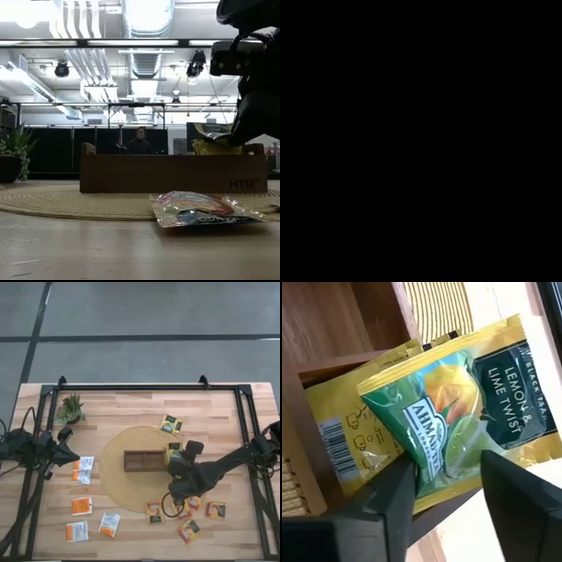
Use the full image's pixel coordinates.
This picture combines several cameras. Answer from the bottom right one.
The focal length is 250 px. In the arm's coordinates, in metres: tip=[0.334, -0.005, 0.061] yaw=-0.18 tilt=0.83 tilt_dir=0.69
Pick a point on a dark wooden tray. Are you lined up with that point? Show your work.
Dark wooden tray: at (330, 328)
Going straight down, the gripper lands at: (454, 464)
Offset right in the picture ≈ -0.043 m
Offset up in the picture ≈ 0.084 m
Picture right, in the arm's axes = (cos(yaw), sin(yaw)) = (cos(-0.18), sin(-0.18)) = (0.984, -0.179)
Picture up, in the arm's axes = (-sin(yaw), cos(yaw)) = (0.179, 0.984)
Move = offset right * picture right + offset up * picture up = -0.043 * (0.984, -0.179) + 0.084 * (0.179, 0.984) = (-0.027, 0.090) m
New position = tip + move = (0.334, -0.005) + (-0.027, 0.090) = (0.307, 0.085) m
Length of the move = sqrt((-0.027)^2 + 0.090^2) = 0.094 m
Lined up (within 0.02 m)? 0.094 >= 0.02, so no
